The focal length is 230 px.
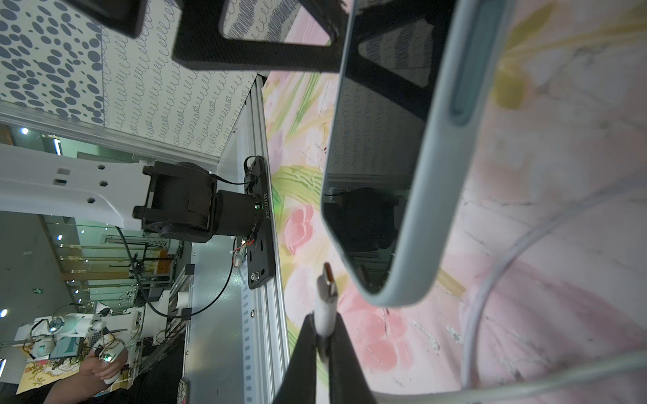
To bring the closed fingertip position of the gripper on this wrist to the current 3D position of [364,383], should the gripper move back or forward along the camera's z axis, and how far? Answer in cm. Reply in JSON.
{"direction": "back", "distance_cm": 3.4}

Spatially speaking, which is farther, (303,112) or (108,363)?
(108,363)

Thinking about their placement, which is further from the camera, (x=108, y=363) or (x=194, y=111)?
(x=108, y=363)

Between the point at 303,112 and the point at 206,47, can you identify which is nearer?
the point at 206,47

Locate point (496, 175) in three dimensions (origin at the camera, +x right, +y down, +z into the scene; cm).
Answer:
(9.5, -1.1, 12.2)

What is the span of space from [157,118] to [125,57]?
0.449 feet

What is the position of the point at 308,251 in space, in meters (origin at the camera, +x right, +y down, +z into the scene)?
(-0.013, 0.056, 0.250)

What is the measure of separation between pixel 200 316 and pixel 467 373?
616 millimetres

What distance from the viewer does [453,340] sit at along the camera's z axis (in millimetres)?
127

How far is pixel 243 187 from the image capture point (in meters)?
0.443

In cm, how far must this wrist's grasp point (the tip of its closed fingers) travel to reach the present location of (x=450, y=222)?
7.3

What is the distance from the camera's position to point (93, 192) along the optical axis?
9.18 inches

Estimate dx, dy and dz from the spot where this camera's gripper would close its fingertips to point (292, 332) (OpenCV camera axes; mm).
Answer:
(-31, 89, 156)

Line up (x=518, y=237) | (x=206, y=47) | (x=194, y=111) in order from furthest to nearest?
(x=194, y=111) → (x=518, y=237) → (x=206, y=47)

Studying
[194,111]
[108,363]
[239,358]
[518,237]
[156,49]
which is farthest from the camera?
[108,363]

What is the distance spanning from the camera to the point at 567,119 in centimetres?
10.4

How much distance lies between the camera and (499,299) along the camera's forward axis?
114mm

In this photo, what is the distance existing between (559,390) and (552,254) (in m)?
0.052

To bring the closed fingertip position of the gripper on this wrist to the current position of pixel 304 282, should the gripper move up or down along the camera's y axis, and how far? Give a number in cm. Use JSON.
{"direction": "down", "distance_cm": 3.6}

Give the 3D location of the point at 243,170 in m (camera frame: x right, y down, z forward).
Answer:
(-0.160, -0.051, 0.468)

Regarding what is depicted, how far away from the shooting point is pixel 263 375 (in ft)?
0.941

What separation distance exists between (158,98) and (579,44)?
637 mm

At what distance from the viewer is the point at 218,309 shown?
46.6 cm

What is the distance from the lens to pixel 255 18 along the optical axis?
41.8cm

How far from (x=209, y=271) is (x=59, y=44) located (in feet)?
1.587

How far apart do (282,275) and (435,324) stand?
194mm

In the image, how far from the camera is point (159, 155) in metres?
0.605
